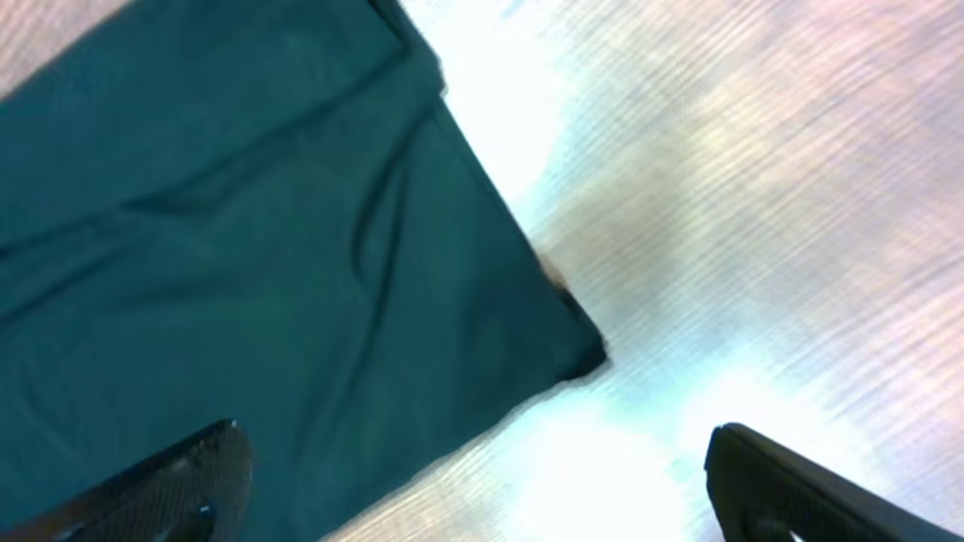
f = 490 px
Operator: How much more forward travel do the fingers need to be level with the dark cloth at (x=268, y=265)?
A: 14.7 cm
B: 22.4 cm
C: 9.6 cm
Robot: B: 22.4 cm
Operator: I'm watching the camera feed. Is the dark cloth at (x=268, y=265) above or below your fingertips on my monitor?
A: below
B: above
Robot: B: above
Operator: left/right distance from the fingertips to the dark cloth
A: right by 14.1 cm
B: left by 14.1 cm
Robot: B: left by 14.1 cm
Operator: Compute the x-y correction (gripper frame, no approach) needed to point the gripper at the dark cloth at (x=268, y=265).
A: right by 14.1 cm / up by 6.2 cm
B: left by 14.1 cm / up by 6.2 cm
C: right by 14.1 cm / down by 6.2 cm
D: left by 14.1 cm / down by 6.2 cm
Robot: D: left by 14.1 cm / down by 6.2 cm
